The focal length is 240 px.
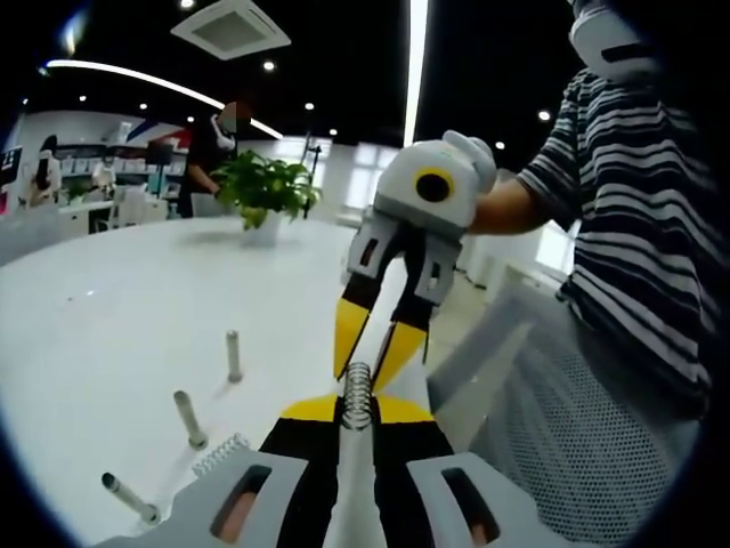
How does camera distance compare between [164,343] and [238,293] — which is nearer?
[164,343]

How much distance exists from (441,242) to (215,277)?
0.451 metres

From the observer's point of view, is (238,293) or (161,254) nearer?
(238,293)

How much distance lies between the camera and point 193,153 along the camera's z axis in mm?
1009

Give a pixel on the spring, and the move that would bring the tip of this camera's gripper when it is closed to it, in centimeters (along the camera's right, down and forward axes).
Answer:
(357, 393), offset (-0.6, -0.2, -0.1)

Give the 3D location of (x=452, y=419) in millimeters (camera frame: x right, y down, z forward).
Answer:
(114, 174, 258)

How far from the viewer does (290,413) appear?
0.270ft

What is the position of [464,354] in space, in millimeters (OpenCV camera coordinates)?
(126, 89, 272)

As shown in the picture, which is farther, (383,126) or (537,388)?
(383,126)

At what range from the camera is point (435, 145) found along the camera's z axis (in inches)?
5.58

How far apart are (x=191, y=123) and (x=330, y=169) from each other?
3.413 m

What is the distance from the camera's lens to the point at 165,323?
0.250 meters

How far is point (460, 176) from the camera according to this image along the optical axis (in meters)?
0.137

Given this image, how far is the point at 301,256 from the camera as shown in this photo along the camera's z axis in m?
0.752

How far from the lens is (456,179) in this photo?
139 millimetres

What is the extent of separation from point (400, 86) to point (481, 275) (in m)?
3.634

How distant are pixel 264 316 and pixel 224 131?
1418 millimetres

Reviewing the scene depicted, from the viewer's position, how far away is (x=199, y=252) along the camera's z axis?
22.18 inches
